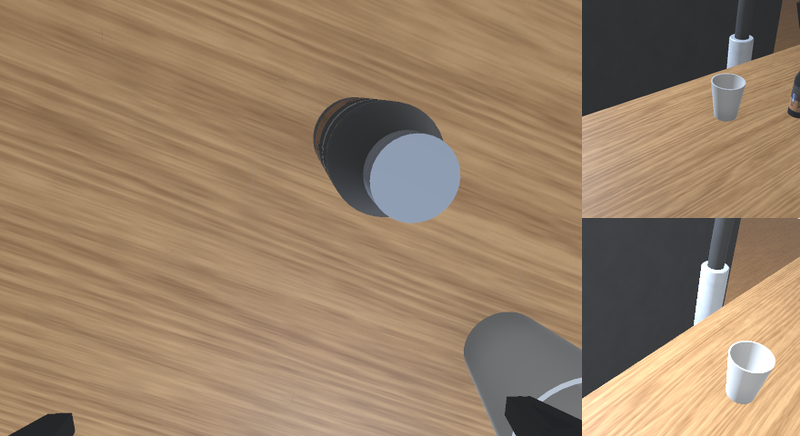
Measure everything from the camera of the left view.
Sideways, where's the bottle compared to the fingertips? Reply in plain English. It's 0.034 metres to the right.
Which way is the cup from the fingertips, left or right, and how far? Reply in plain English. It's 0.127 metres to the right.
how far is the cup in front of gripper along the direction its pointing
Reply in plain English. Something like 0.140 metres.
